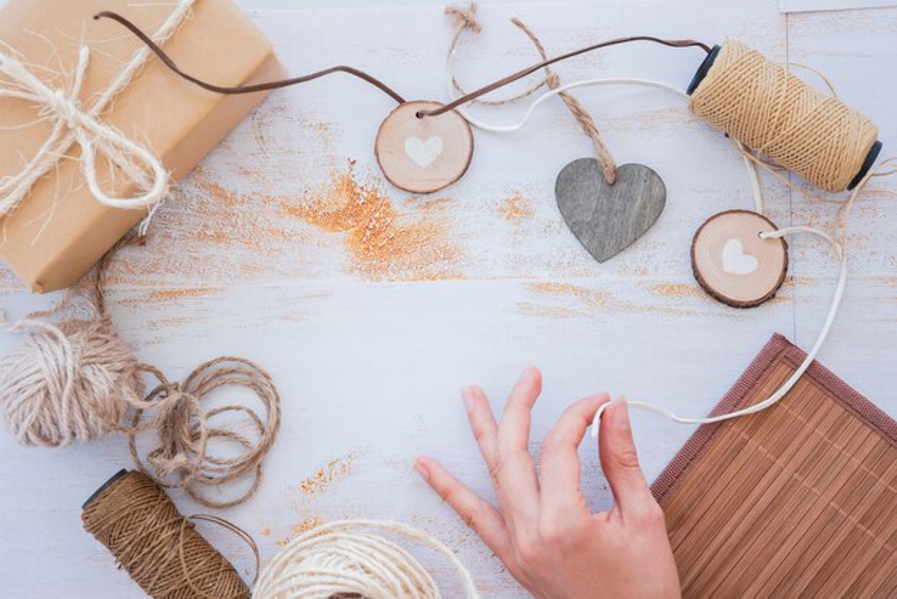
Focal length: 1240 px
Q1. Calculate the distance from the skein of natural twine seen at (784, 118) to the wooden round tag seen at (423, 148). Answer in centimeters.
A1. 19.5cm

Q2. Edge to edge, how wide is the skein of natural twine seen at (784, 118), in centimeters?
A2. 4.6cm

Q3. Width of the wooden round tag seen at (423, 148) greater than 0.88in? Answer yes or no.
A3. Yes

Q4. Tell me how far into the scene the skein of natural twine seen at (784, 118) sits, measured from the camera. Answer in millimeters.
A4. 658mm

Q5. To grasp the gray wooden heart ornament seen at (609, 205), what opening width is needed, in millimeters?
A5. 58mm

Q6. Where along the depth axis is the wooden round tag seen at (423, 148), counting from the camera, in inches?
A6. 27.2in

